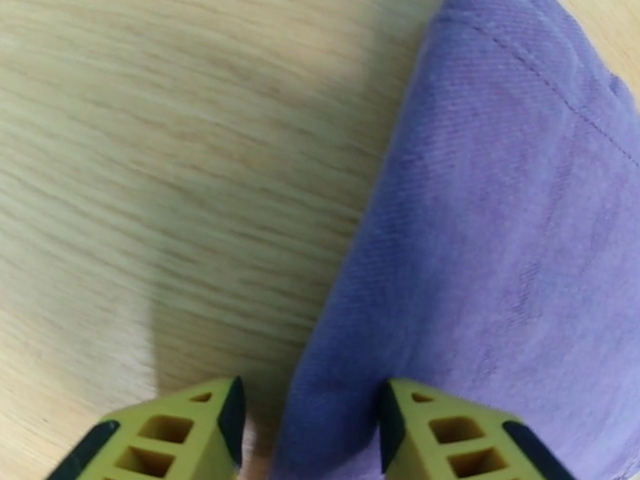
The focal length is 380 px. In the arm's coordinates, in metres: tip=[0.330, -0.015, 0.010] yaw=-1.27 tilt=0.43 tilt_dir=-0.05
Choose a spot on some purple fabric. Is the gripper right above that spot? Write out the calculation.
Purple fabric: at (516, 278)
Where the gripper would land: (324, 396)
Offset right in the image ≈ 0.056 m
Offset up in the image ≈ 0.030 m
Image right, in the arm's axes = (cos(yaw), sin(yaw)) = (cos(-1.27), sin(-1.27)) = (0.296, -0.955)
Image up, in the arm's axes = (-sin(yaw), cos(yaw)) = (0.955, 0.296)
Move = offset right · image right + offset up · image up = 0.056 · (0.296, -0.955) + 0.030 · (0.955, 0.296) = (0.045, -0.045) m
Goal = tip + move = (0.330, -0.015) + (0.045, -0.045) = (0.375, -0.060) m
Length of the move = √(0.045² + (-0.045)²) = 0.064 m
Lined up (within 0.02 m)? 0.064 ≥ 0.02, so no
